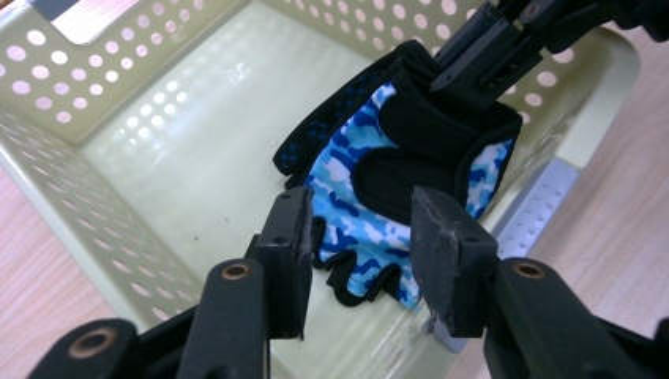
Weighing the surface at (578, 27) against the glove at (371, 206) for camera distance, the nearer is the surface at (578, 27).
Measured point to point, the perforated basket walls at (95, 101) and the glove at (371, 206) are 8.8 inches apart.
As far as I can tell, the surface at (185, 176) is 9.4 inches from the camera.
The image puts the surface at (422, 138) at a depth of 6.4 inches.
Along the camera's viewing axis, the surface at (87, 75) is 9.4 inches out.
The z-distance from the camera to the perforated basket walls at (95, 101) is 9.9 inches.
Looking through the camera, the surface at (62, 281) is about 8.7 inches away.
